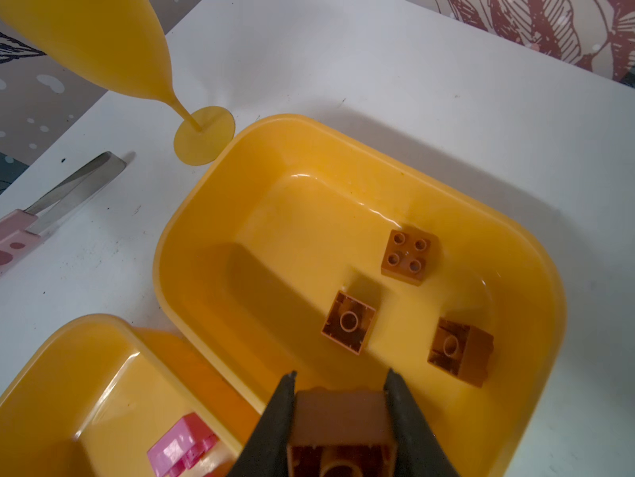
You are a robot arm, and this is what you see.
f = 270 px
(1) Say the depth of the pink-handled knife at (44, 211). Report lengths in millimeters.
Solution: roughly 314 millimeters
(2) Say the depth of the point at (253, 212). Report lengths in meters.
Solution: roughly 0.26 meters
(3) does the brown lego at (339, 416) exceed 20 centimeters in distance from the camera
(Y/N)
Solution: N
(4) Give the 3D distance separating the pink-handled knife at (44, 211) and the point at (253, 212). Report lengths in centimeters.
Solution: roughly 24 centimeters
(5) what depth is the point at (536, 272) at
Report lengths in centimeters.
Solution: roughly 14 centimeters
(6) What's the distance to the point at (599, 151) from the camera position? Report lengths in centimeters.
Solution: roughly 20 centimeters
